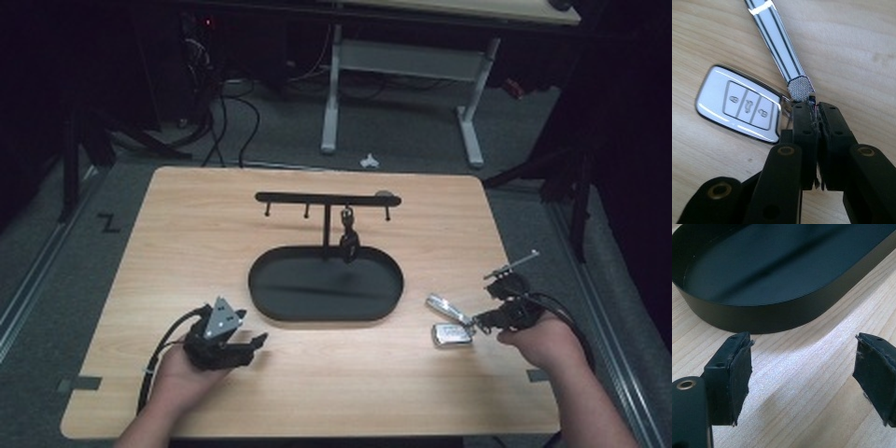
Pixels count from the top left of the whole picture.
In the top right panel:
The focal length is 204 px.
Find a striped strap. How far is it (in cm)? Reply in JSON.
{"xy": [776, 37], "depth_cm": 12.9}
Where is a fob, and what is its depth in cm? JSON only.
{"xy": [739, 109], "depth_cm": 14.5}
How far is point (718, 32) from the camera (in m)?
0.154
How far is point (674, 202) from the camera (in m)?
0.155
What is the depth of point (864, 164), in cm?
6.7
